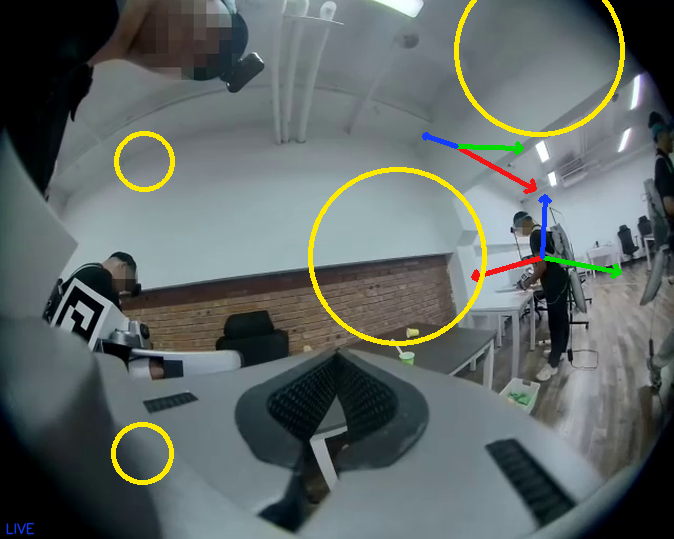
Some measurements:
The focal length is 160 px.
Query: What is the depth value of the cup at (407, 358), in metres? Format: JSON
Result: {"estimate_m": 0.66}
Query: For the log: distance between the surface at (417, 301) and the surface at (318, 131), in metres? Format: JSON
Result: {"estimate_m": 2.15}
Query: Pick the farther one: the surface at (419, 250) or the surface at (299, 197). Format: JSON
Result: {"estimate": "surface at (419, 250)"}
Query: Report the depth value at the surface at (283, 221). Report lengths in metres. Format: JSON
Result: {"estimate_m": 1.16}
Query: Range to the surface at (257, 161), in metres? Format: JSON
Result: {"estimate_m": 1.20}
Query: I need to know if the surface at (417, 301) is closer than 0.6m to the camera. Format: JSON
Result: {"estimate": false}
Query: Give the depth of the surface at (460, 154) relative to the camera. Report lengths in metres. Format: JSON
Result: {"estimate_m": 1.32}
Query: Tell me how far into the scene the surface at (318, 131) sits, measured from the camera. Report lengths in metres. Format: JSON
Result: {"estimate_m": 1.46}
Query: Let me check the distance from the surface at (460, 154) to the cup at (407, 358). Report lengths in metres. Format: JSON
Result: {"estimate_m": 2.15}
